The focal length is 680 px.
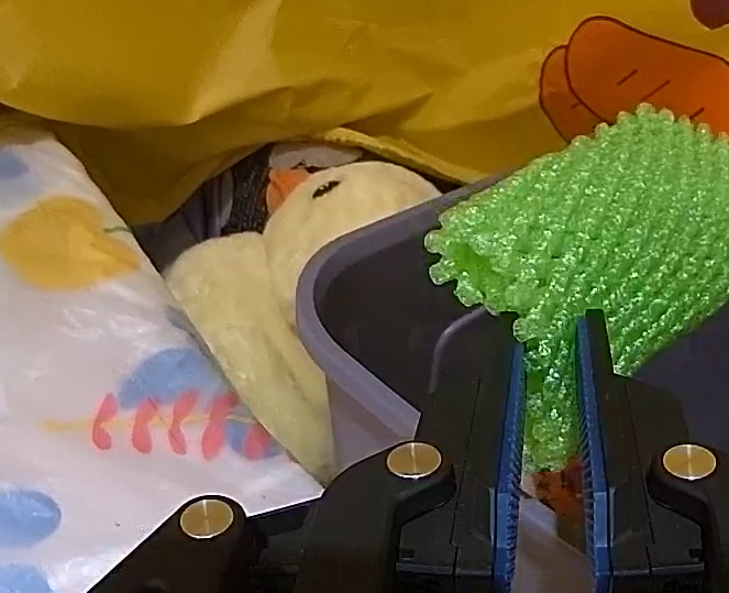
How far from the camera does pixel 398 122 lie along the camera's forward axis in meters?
0.545

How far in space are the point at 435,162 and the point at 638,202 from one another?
1.382ft

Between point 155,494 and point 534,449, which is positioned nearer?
point 534,449

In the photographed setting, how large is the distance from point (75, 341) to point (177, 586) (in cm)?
24.2

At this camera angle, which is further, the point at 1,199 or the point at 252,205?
the point at 252,205

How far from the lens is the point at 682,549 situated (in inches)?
2.62

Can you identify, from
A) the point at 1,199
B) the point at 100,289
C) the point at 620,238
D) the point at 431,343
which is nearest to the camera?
the point at 620,238

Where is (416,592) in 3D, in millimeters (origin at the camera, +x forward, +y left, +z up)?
(74, -4, -35)

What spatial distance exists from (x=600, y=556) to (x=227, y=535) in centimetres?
4.4

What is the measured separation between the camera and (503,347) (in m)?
0.110

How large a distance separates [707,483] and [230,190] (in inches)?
20.22

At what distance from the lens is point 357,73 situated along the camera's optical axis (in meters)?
0.508

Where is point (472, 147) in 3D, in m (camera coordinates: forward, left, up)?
(0.525, -0.086, 0.119)

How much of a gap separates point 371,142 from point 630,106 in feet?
0.668

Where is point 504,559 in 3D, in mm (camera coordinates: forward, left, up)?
(73, -14, -31)

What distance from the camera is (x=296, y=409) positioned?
37.3 centimetres

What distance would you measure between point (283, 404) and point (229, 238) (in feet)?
0.410

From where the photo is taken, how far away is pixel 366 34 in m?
0.494

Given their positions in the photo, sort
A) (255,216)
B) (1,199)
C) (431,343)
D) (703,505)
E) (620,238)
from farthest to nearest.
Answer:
(255,216) → (1,199) → (431,343) → (620,238) → (703,505)

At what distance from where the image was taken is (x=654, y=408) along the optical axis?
8.8cm

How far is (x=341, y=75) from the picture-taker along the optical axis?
500 mm

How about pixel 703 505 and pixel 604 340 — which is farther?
pixel 604 340

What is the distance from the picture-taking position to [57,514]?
230mm
